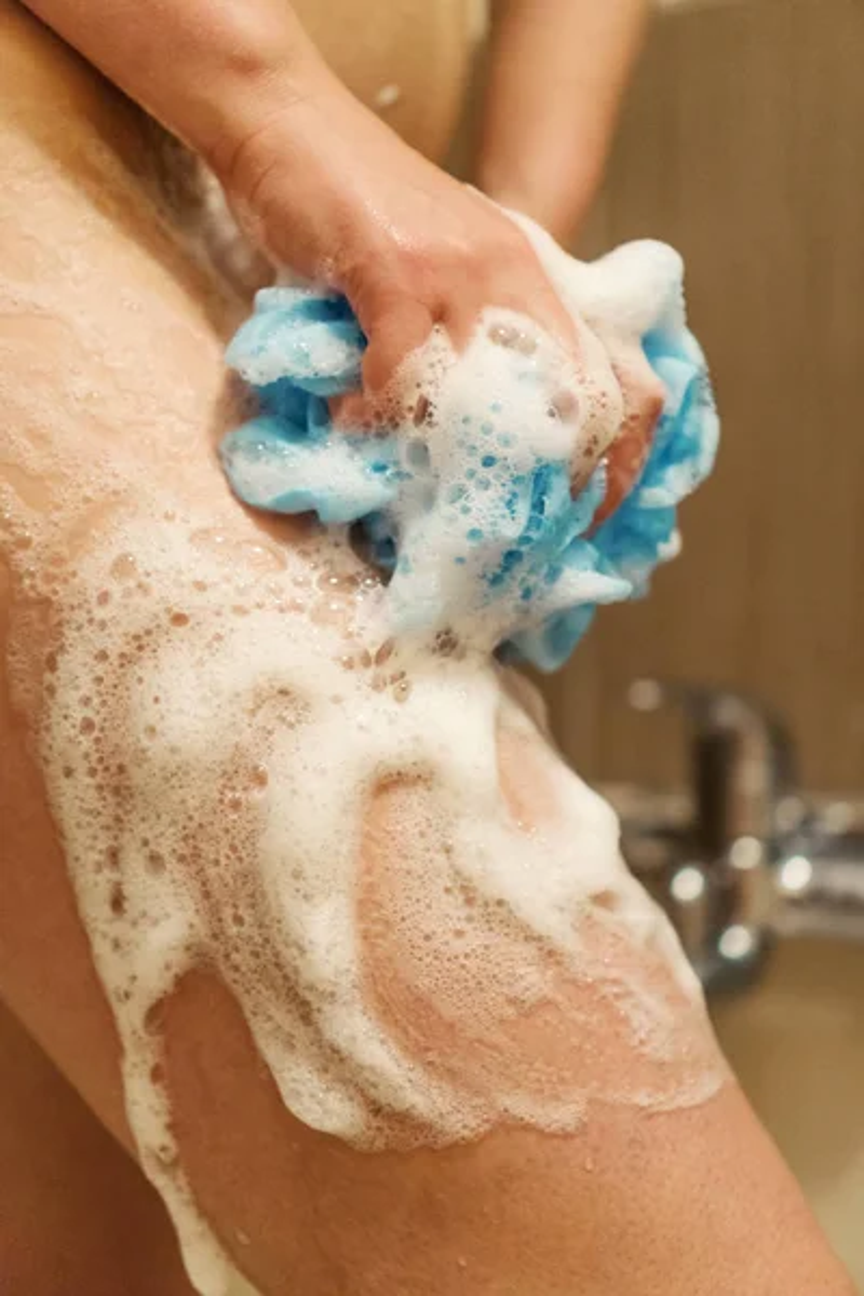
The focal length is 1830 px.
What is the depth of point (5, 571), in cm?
44.8
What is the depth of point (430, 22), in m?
0.578
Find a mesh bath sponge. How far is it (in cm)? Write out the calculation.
Location: (482, 459)
Edges: (223, 446), (707, 467)
Size in pixels = sqrt((707 - 223)**2 + (467 - 446)**2) = 484 px
True size ~ 12.5 cm
Distance from the camera = focal length * true size / size in pixels = 1830 * 12.5 / 484 = 47.3 cm
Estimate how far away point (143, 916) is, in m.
0.453
